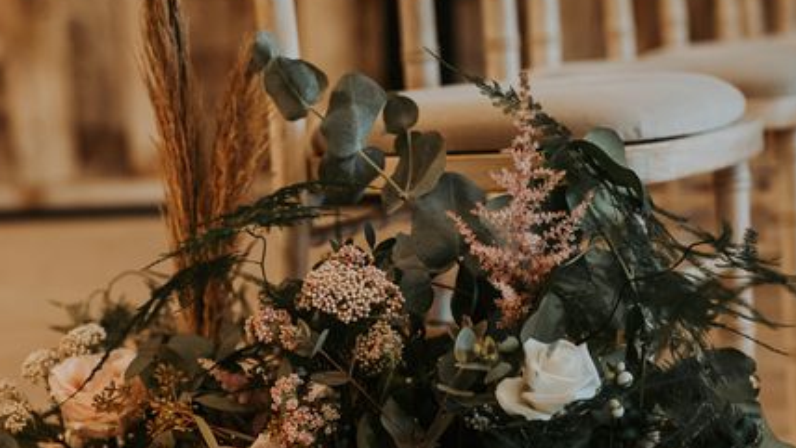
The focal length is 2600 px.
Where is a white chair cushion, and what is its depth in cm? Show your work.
Pixel: (590, 105)
Edge pixels: (423, 112), (742, 97)
Size in pixels = √((742 - 423)² + (112 - 97)²) = 319 px
Real size ≈ 32.2 cm
Distance = focal length × real size / size in pixels = 2600 × 32.2 / 319 = 262.4 cm
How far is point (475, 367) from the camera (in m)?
2.147
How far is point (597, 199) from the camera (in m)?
2.211
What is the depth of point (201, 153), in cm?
255.6
